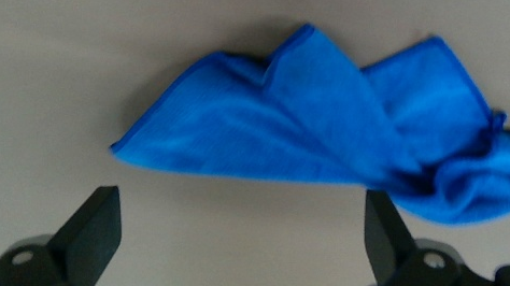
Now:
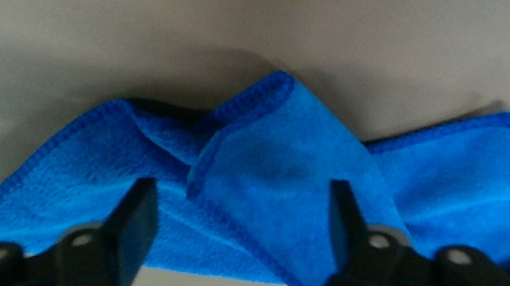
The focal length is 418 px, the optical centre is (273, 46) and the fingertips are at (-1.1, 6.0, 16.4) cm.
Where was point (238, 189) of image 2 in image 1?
[289, 93]
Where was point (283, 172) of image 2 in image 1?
[314, 81]
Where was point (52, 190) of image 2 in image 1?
[179, 108]
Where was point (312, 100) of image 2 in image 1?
[325, 38]
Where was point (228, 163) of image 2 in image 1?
[282, 79]
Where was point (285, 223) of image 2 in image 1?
[319, 114]
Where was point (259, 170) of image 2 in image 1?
[300, 82]
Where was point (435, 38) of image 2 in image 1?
out of view
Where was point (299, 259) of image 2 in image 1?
[329, 136]
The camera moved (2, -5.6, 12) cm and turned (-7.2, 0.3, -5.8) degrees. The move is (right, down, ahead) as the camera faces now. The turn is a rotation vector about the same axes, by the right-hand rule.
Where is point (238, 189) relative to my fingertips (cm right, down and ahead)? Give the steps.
Match in image 1: (289, 93)
Lens distortion: small
With the camera's turn undone = (289, 93) rotated by (7.2, -0.3, 5.8) degrees = (285, 42)
Shift in y = 42 - 189 = -147 px
Pixels from centre = 42 - 46 = -4 px
Depth = (focal length * move down - pixels from centre * move ahead) / shift = (418 * (-5.6) - (-4) * 12) / (-147) = (-2340.8 - (-48)) / (-147) = -2292.8 / (-147) = 15.6 cm
Right of the camera = (x - centre x) * depth / focal length = (238 - 273) * 15.6 / 418 = -1.3 cm
Down from the camera = (y - centre y) * depth / focal length = (189 - 46) * 15.6 / 418 = 5.3 cm
From the fingertips = (right, down, depth) - fingertips = (-1.3, 5.3, 15.6) - (-1.1, 6.0, 16.4) = (-0.2, -0.7, -0.8) cm
Between the fingers? yes
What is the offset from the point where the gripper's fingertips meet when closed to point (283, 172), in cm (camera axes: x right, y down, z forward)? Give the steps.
Match in image 1: (314, 81)
Lens distortion: small
With the camera's turn undone = (314, 81) rotated by (7.2, -0.3, 5.8) degrees = (311, 32)
Shift in y = 32 - 172 = -140 px
Pixels from centre = 32 - 46 = -14 px
Depth = (focal length * move down - pixels from centre * move ahead) / shift = (418 * (-5.6) - (-14) * 12) / (-140) = (-2340.8 - (-168)) / (-140) = -2172.8 / (-140) = 15.5 cm
Right of the camera = (x - centre x) * depth / focal length = (283 - 273) * 15.5 / 418 = 0.4 cm
Down from the camera = (y - centre y) * depth / focal length = (172 - 46) * 15.5 / 418 = 4.7 cm
From the fingertips = (right, down, depth) - fingertips = (0.4, 4.7, 15.5) - (-1.1, 6.0, 16.4) = (1.5, -1.3, -0.9) cm
Between the fingers? maybe
